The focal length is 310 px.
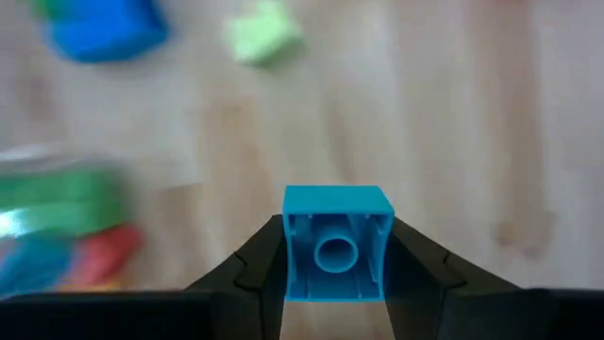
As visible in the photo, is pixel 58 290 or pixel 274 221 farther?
pixel 58 290

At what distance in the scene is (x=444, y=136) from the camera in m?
0.186

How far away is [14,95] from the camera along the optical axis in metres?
0.207

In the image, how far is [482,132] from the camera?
18.4cm

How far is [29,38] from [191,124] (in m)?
0.119

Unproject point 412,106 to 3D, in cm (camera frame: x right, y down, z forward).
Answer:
(6.5, -4.0, 18.4)

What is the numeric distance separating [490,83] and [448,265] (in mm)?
153

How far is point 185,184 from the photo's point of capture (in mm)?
209

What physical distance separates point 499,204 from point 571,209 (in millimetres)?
43

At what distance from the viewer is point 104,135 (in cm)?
20.7

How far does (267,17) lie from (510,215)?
0.187 meters

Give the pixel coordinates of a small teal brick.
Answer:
(338,212)

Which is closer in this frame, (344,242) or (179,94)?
(344,242)

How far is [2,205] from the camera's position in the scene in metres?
0.190

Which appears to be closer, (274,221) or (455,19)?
(274,221)

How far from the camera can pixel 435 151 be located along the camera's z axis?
18.9 cm

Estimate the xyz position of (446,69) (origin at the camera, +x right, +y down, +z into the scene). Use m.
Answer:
(0.083, -0.061, 0.178)

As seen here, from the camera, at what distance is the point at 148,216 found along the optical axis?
0.711 ft
